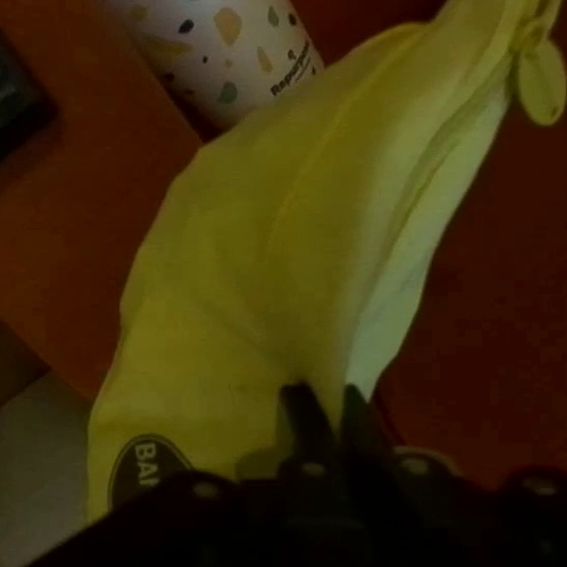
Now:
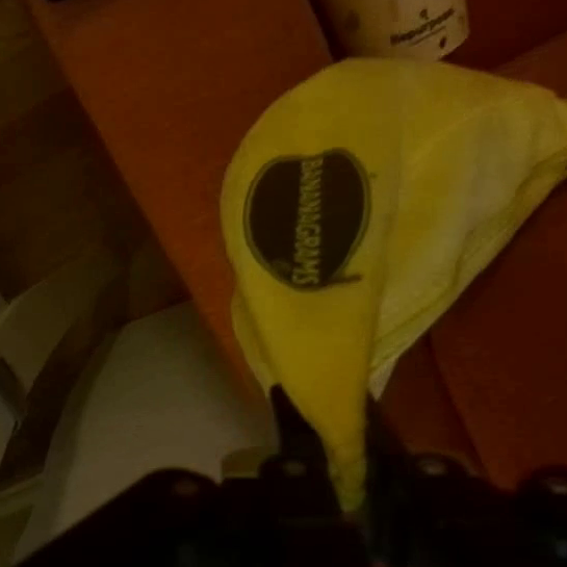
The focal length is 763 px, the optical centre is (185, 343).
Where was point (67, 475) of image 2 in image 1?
out of view
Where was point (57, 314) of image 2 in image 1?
out of view
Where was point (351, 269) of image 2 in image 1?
hidden
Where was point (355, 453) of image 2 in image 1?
on the gripper
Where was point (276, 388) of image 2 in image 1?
on the gripper
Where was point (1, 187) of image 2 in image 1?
out of view
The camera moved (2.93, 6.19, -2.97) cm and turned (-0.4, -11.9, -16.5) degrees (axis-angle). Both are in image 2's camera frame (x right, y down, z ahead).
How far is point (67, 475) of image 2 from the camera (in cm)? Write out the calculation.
In image 1: out of view, so can't triangulate
Depth ≈ 69.9 cm
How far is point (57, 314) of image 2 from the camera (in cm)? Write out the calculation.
In image 1: out of view, so can't triangulate
Depth ≈ 69.3 cm
